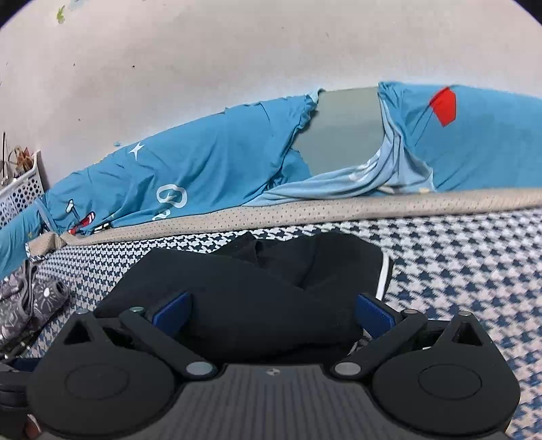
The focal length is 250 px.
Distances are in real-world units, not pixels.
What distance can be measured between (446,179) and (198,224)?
15.59 inches

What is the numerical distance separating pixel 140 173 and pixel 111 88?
0.262m

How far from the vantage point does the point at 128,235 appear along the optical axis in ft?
1.532

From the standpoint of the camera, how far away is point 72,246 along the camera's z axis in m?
0.543

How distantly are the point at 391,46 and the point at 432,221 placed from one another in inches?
11.70

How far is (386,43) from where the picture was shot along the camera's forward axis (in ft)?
0.975

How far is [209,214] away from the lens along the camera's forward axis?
410mm

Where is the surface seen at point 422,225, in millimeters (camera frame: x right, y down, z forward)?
(189, -12, 280)

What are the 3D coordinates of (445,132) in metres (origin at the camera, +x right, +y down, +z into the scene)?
(0.247, -0.147, 0.277)

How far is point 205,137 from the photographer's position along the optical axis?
1.268ft

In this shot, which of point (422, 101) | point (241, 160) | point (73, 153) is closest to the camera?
point (422, 101)

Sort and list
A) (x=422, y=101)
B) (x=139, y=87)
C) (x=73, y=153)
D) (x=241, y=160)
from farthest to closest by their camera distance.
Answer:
(x=73, y=153) > (x=139, y=87) > (x=241, y=160) > (x=422, y=101)

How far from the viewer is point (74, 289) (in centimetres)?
36.8

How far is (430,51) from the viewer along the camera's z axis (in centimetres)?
27.9

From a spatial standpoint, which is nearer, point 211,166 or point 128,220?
point 211,166

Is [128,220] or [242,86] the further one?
[128,220]

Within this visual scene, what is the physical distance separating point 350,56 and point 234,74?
207 mm

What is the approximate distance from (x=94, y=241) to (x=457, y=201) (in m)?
0.728

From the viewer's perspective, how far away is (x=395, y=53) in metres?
0.303

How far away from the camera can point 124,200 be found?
0.473 metres

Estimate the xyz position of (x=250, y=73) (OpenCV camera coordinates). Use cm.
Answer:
(-4.1, -28.8, 38.2)

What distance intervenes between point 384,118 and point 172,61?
0.412 m
